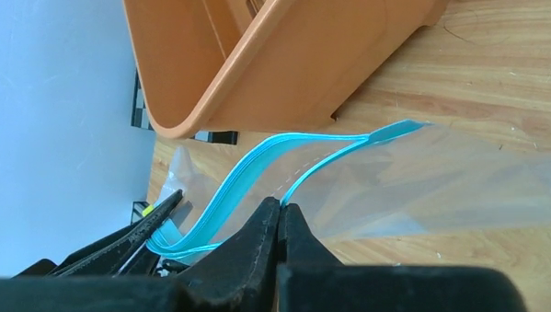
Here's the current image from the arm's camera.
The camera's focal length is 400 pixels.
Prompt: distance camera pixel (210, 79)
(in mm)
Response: It's 439 millimeters away.

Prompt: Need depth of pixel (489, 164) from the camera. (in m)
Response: Estimated at 0.284 meters.

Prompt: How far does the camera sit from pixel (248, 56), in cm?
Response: It's about 25.8 centimeters away.

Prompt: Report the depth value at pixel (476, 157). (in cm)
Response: Around 29.1 centimeters.

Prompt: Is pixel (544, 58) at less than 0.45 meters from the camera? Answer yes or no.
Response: yes

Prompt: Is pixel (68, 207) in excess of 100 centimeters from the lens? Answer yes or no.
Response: no

